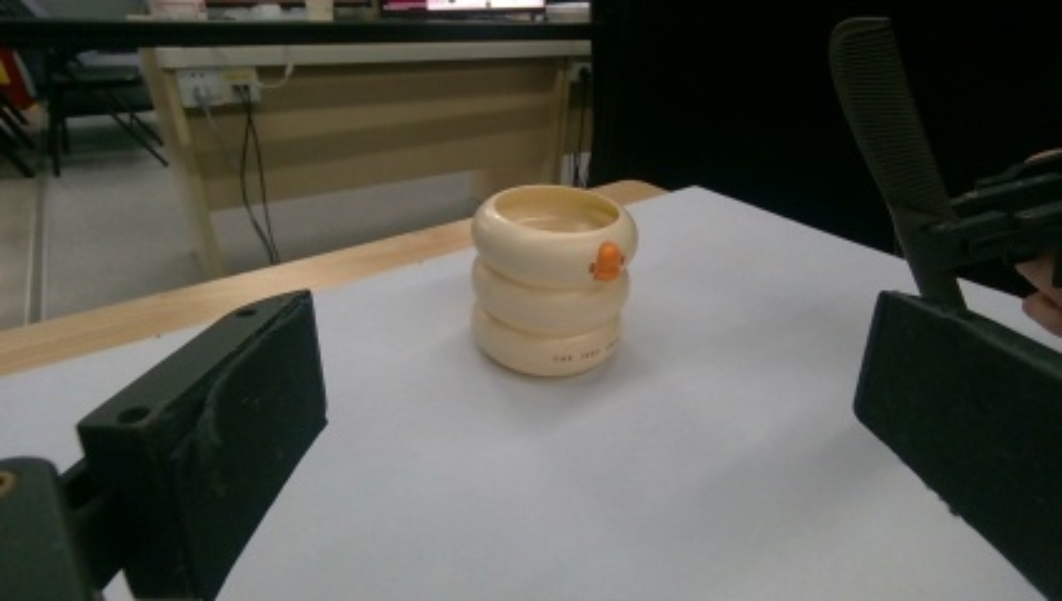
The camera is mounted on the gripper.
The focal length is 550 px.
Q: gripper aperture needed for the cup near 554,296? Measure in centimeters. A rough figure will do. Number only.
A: 10
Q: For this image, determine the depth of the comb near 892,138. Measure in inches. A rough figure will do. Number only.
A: 11
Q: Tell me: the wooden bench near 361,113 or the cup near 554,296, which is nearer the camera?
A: cup
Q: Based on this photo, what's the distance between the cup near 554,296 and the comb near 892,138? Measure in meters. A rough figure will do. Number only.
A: 0.19
